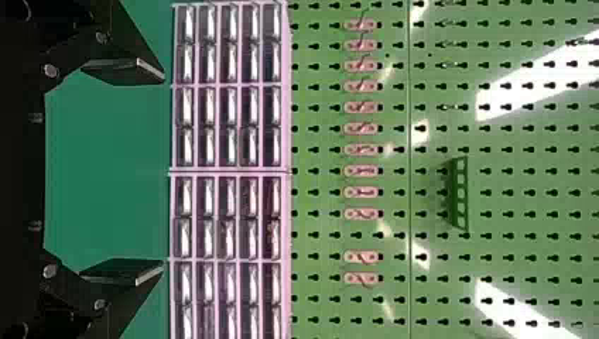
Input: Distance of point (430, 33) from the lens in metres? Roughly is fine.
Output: 0.71 m
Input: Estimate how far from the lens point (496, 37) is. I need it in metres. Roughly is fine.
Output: 0.71 m
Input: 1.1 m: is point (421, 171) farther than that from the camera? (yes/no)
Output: no
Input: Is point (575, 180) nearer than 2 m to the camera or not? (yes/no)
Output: yes
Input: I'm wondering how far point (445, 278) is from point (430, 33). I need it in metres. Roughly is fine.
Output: 0.58 m
